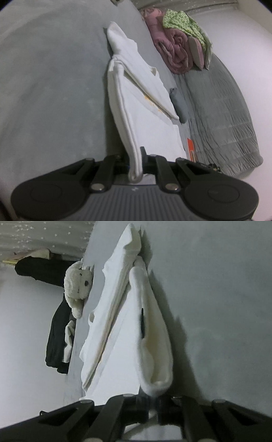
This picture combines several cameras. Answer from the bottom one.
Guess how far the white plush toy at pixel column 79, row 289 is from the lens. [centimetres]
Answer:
74 cm
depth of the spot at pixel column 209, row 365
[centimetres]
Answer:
12 cm
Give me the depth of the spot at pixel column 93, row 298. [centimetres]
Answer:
64 cm
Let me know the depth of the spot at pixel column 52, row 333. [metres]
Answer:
1.17 m
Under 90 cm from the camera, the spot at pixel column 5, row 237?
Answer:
no
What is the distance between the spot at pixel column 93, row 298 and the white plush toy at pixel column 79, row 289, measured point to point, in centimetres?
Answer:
14 cm
